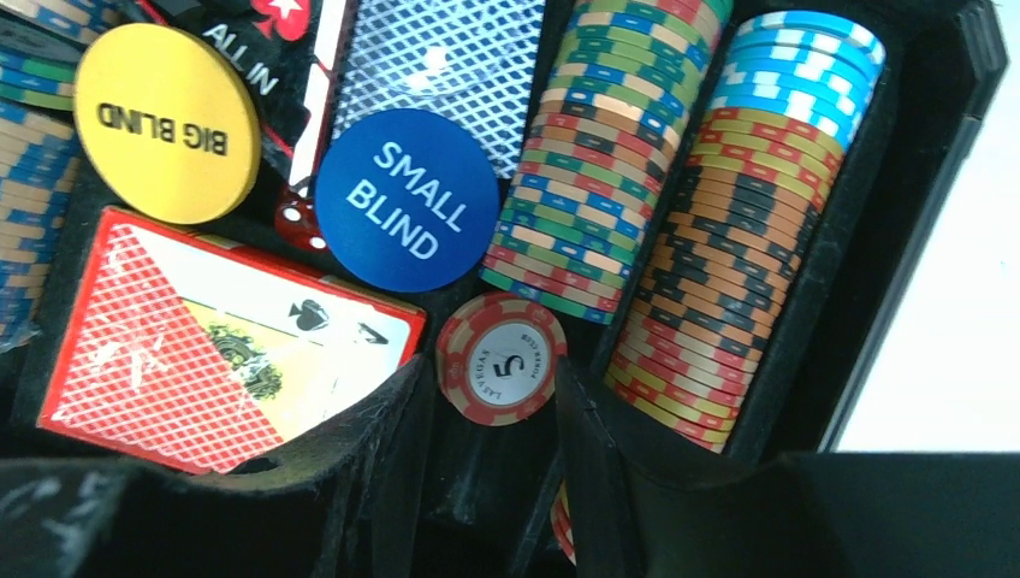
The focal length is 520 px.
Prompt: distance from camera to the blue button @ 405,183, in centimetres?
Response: 13.8

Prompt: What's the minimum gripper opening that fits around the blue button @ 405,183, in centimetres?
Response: 4.8

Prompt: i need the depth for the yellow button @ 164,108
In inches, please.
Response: 5.0

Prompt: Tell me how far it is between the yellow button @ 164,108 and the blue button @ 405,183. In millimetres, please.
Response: 61

